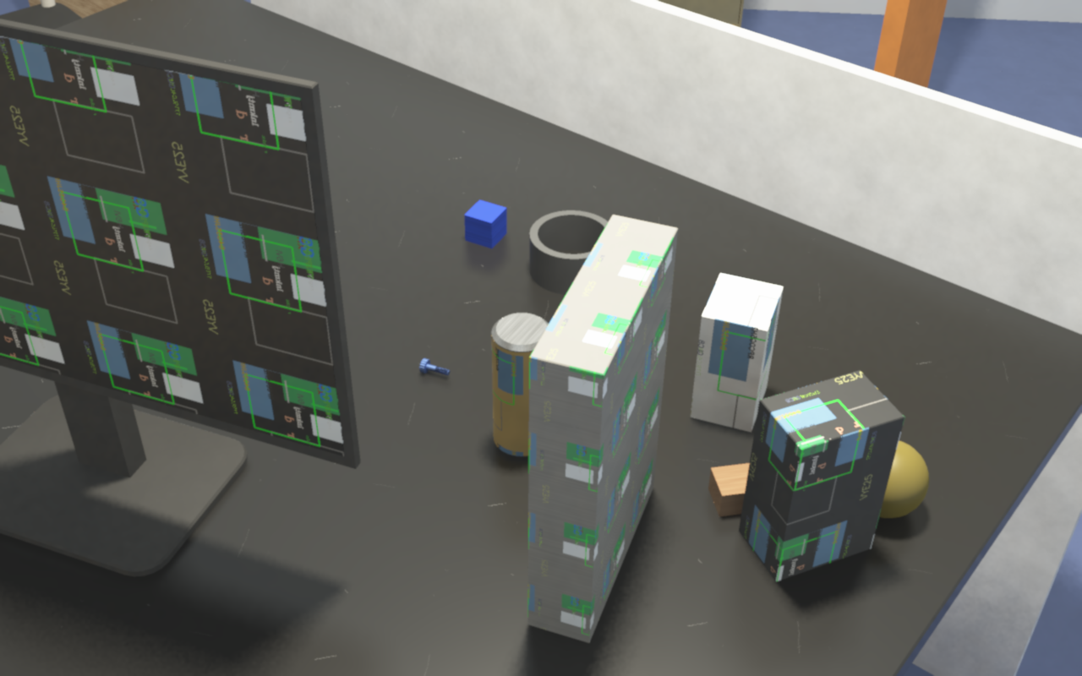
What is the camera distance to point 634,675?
3.212ft

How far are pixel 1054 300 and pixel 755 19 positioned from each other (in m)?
2.405

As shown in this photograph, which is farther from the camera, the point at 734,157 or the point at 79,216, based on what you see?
the point at 734,157

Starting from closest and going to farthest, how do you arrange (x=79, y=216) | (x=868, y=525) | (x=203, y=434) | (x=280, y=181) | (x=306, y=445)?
(x=280, y=181)
(x=79, y=216)
(x=306, y=445)
(x=868, y=525)
(x=203, y=434)

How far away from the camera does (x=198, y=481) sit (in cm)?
112.4

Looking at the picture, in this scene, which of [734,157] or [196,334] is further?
[734,157]

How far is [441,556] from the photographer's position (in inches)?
42.18

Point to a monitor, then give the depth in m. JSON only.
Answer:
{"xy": [160, 288], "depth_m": 0.941}

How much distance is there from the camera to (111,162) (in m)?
0.880

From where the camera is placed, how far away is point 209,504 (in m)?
1.104

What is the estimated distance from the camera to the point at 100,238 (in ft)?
3.059

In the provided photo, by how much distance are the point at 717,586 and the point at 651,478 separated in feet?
0.381

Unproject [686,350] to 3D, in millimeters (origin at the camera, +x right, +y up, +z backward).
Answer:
(149, -13, -1289)

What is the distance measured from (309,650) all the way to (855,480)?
454 millimetres

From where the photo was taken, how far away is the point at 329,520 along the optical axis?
1102 mm

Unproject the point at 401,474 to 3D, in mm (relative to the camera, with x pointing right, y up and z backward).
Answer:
(-127, -124, -1147)

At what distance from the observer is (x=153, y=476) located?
1128 mm

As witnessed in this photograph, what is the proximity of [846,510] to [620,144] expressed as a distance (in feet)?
2.818
